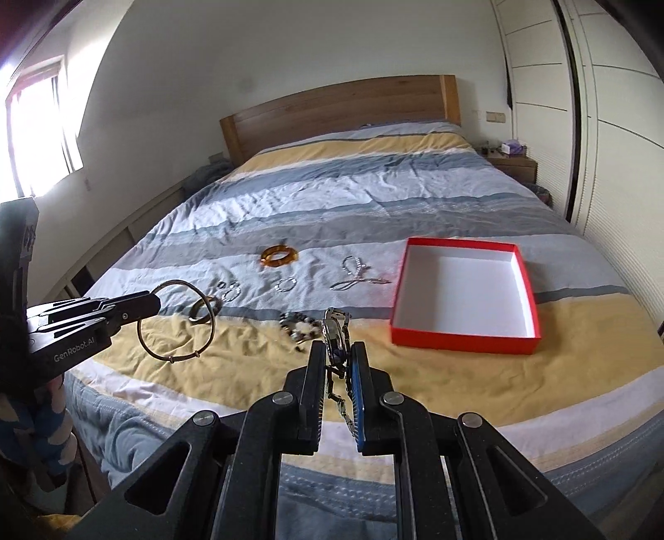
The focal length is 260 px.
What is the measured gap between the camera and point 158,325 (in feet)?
1.498

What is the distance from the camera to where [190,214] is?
1.113 metres

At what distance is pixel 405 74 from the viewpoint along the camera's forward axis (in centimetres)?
133.8

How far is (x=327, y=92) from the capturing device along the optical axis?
1.487 meters

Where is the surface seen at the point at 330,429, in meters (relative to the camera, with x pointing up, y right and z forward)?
(-0.164, -0.009, 0.254)

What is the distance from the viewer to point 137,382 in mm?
339

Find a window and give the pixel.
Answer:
(37, 133)

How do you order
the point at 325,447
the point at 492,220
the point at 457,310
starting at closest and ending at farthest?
the point at 325,447
the point at 457,310
the point at 492,220

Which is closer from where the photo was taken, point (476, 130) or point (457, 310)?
point (457, 310)

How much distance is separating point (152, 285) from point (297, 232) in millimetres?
459

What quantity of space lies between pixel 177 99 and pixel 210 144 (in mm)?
627

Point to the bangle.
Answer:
[211,314]

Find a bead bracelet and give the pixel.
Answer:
(297,324)

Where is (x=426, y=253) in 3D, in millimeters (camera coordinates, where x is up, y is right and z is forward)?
(55, 163, 451)

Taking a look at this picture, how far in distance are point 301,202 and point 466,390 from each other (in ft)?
2.542

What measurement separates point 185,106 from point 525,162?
2795 mm

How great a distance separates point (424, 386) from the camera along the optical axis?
275 mm

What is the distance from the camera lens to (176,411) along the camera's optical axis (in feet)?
0.914

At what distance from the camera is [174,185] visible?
5.767ft

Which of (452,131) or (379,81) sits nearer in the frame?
(452,131)

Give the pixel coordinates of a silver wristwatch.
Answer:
(335,330)
